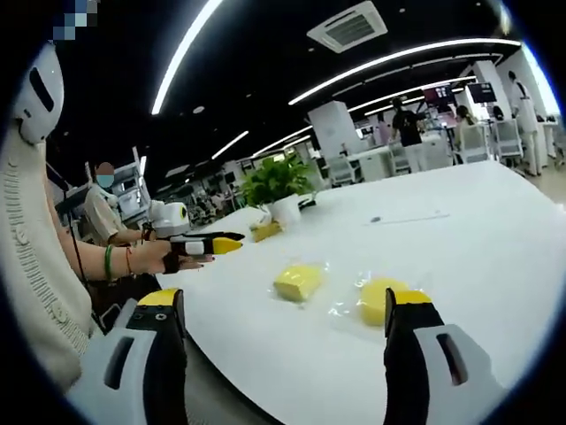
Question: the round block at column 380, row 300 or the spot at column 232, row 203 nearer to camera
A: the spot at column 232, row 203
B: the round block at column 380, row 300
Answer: B

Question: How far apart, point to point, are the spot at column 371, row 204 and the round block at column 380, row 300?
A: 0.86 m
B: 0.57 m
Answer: B

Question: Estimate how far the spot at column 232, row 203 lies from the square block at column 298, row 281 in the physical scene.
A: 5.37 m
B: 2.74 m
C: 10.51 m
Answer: A

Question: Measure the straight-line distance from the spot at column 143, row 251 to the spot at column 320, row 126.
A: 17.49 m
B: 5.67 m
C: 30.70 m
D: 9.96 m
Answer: B

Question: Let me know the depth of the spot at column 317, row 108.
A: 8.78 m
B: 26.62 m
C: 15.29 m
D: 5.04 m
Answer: D

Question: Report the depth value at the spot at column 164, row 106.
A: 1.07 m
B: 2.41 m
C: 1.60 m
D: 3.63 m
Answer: B

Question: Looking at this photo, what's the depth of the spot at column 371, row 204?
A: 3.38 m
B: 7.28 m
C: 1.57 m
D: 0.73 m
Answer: D

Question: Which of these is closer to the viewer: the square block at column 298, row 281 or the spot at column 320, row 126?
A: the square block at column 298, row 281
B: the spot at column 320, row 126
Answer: A

